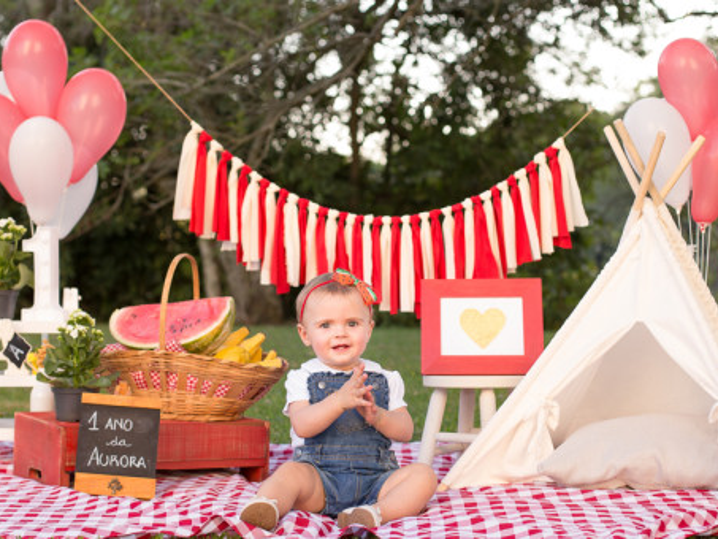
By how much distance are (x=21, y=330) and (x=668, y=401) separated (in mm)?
2907

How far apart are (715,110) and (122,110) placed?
2829 mm

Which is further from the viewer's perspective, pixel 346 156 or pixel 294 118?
pixel 346 156

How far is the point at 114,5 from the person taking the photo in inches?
391

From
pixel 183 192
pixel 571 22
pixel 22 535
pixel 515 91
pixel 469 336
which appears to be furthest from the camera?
pixel 515 91

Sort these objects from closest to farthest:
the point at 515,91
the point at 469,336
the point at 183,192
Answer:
1. the point at 469,336
2. the point at 183,192
3. the point at 515,91

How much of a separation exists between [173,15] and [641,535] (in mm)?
10015

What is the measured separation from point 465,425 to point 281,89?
8876 mm

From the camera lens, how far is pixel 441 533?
318 centimetres

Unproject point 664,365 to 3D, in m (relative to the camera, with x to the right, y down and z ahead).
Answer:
(1.38, 0.43, 4.49)

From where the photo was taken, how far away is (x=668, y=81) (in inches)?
179

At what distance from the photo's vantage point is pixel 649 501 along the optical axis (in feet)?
11.9

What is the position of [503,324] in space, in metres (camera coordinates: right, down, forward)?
(0.62, 0.24, 4.31)

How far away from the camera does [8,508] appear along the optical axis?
3.48 meters

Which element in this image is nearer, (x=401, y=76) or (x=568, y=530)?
(x=568, y=530)

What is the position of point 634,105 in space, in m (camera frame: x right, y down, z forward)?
(1.26, -0.75, 4.55)

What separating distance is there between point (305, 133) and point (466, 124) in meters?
2.77

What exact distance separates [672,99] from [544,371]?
1.50 m

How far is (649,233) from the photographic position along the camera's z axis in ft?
13.4

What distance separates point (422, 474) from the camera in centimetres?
348

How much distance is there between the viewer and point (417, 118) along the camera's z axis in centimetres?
1525

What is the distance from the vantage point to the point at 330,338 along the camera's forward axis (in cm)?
360

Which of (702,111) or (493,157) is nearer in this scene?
(702,111)
